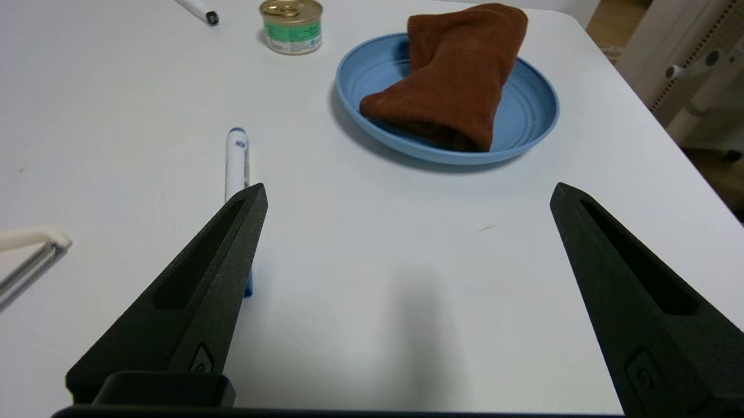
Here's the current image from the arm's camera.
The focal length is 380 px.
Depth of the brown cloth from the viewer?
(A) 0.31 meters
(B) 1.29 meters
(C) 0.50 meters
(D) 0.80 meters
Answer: A
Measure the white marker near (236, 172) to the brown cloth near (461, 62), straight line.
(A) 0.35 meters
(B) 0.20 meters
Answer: B
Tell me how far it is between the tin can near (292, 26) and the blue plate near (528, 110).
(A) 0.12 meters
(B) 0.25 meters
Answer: B
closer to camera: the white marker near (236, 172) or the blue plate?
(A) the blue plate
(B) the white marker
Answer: B
